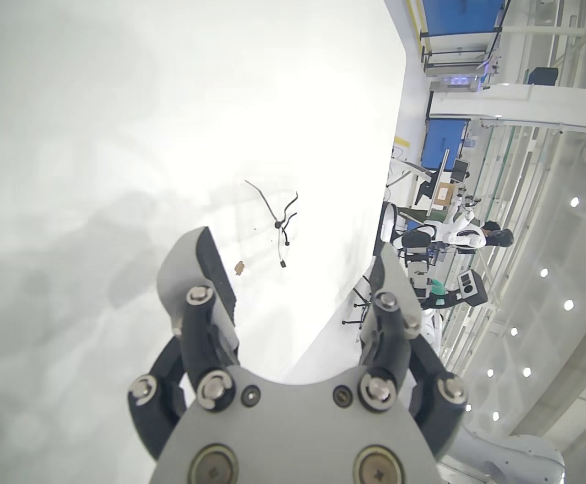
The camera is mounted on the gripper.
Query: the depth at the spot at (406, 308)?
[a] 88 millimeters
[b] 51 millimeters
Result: a
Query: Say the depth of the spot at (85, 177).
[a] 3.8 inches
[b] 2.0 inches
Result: a
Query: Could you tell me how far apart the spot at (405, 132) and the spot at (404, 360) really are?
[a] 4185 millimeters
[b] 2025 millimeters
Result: a
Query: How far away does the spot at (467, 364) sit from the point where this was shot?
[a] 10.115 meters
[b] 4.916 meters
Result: b
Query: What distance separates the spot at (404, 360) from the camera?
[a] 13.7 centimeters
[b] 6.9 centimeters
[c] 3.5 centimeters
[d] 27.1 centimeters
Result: b
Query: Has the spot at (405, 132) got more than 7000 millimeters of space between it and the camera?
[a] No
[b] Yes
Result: a
